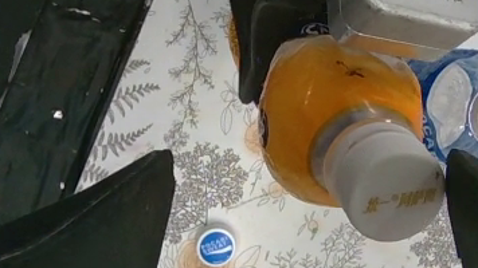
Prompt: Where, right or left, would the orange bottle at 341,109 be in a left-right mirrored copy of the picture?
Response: left

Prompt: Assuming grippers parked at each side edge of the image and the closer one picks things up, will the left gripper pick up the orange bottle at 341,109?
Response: no

